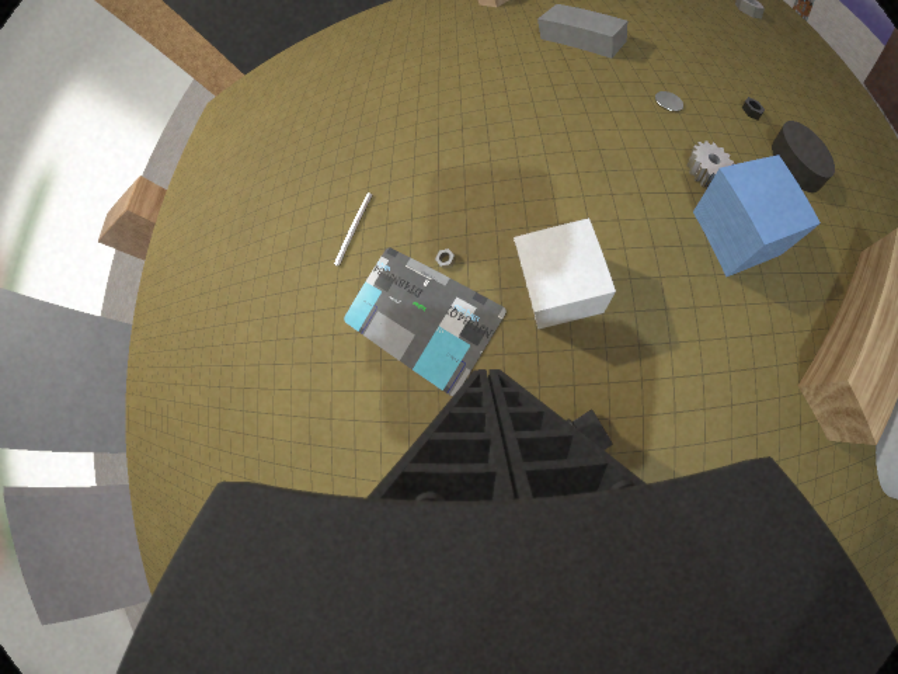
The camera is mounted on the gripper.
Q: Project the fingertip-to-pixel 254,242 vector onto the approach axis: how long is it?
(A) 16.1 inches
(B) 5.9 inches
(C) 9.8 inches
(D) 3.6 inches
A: (B) 5.9 inches
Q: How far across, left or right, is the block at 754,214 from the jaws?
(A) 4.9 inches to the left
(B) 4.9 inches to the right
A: (B) 4.9 inches to the right
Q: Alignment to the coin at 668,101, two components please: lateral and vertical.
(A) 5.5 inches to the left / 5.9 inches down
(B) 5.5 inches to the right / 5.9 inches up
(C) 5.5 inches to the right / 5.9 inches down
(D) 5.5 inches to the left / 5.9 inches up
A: (B) 5.5 inches to the right / 5.9 inches up
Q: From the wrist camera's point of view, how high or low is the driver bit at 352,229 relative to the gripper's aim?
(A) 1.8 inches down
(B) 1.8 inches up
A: (B) 1.8 inches up
